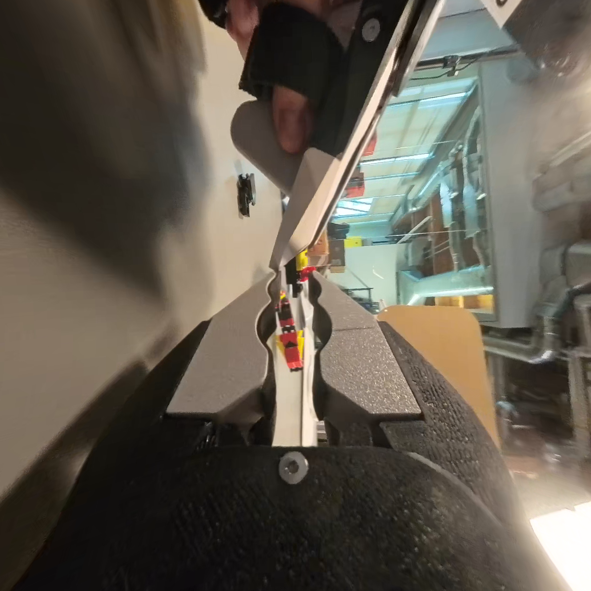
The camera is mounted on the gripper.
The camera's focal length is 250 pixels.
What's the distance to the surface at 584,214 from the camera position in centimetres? about 240.3 centimeters
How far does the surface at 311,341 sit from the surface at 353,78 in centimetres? about 53.9 centimeters
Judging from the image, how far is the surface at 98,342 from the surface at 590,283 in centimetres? about 323.5 centimeters
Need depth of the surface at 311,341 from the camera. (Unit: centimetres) about 59.2 centimeters
